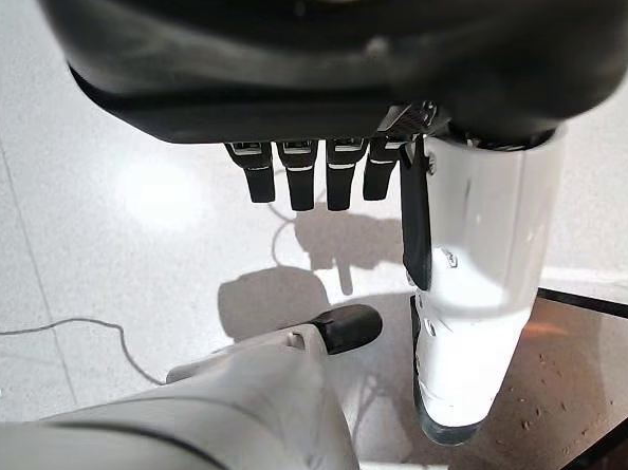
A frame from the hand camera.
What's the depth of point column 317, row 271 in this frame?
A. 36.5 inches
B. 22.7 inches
B.
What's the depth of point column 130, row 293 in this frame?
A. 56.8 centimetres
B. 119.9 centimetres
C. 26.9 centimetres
A.
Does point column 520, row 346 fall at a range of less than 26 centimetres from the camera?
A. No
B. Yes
A.
